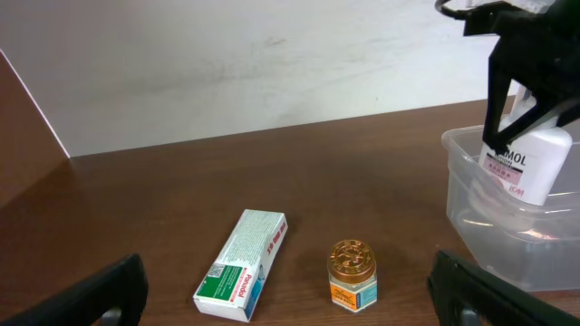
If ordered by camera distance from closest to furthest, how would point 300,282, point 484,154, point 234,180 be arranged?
point 484,154, point 300,282, point 234,180

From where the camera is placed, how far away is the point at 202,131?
25.14 inches

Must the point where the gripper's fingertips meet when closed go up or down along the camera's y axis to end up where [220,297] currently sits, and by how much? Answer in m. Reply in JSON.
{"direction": "down", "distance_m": 0.081}

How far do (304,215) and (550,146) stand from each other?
0.249m

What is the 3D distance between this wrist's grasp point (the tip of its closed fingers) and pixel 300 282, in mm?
209

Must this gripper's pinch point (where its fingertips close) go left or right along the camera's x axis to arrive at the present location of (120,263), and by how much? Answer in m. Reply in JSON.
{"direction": "left", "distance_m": 0.049}

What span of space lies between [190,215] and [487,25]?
0.394 metres

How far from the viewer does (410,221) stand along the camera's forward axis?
0.334 metres

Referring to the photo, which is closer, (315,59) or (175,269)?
(175,269)

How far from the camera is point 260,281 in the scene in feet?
0.914

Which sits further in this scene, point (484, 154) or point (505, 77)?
point (484, 154)

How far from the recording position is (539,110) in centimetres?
20.4

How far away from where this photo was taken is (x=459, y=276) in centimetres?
8.0

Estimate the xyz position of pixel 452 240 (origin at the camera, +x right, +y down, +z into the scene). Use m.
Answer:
(0.166, 0.079, 0.301)

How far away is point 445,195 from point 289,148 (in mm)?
270

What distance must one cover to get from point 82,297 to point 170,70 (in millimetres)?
585

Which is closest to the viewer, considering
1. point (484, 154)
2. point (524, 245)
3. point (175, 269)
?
point (524, 245)

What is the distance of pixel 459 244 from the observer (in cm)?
29.5

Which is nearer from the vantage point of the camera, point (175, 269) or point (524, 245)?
point (524, 245)

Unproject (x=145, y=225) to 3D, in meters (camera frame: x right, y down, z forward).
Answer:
(-0.202, 0.086, 0.405)

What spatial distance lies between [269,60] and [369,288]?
0.456 meters

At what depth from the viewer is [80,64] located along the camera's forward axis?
0.574m

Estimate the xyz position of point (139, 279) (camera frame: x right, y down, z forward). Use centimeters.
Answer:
(-4.8, 3.6, 9.1)

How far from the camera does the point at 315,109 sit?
0.609 meters

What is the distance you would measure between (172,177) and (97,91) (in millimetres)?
273

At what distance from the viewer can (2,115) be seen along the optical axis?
1.800 ft

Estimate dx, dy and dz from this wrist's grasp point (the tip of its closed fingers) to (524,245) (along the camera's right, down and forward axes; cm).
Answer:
(17.4, 2.7, 12.1)
